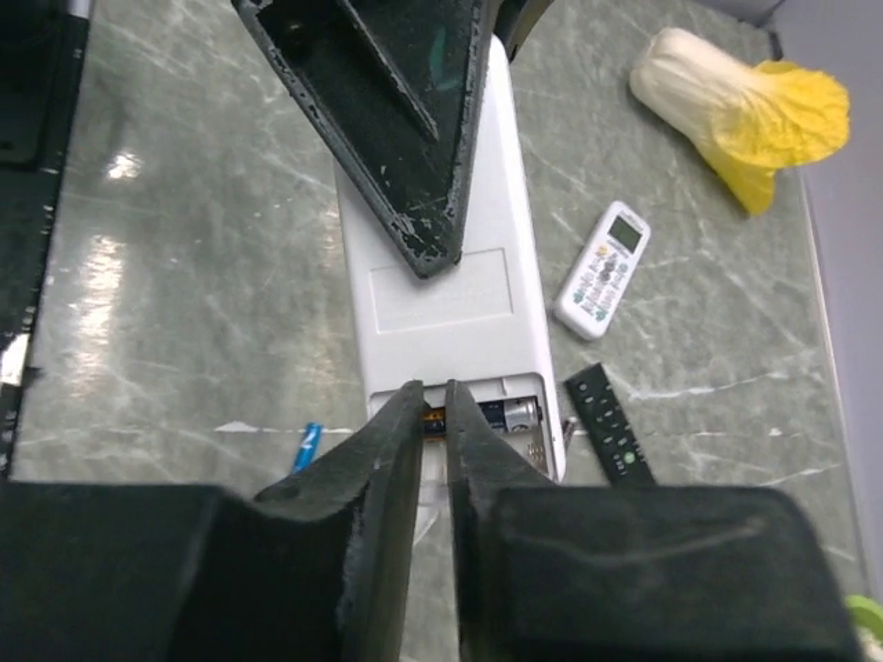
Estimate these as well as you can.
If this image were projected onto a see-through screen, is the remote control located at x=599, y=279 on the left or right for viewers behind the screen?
Left.
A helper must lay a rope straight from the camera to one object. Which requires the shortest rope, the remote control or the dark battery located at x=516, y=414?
The dark battery.
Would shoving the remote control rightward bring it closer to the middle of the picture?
No.
